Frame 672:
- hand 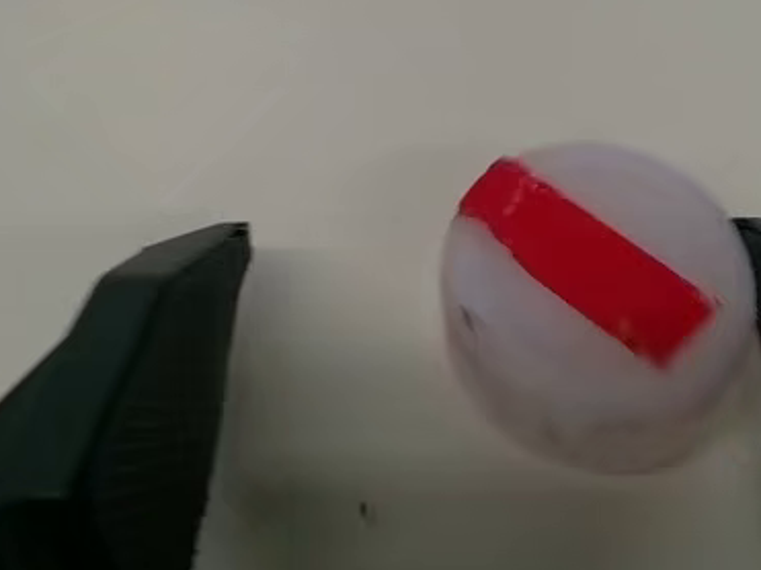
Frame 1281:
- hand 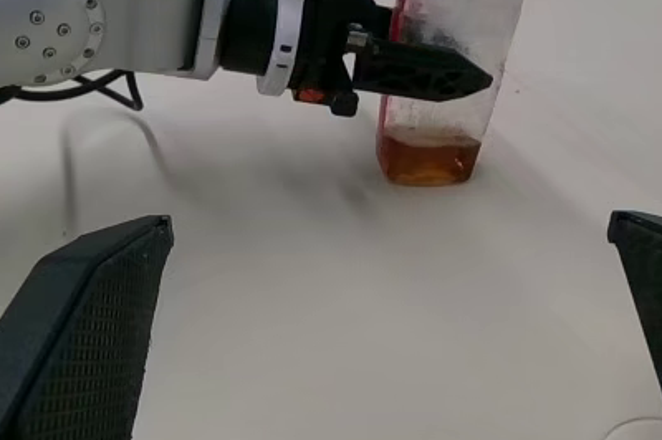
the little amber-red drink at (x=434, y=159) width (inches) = 1.2
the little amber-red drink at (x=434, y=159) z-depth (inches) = 14.6
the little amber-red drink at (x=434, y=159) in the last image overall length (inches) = 2.2
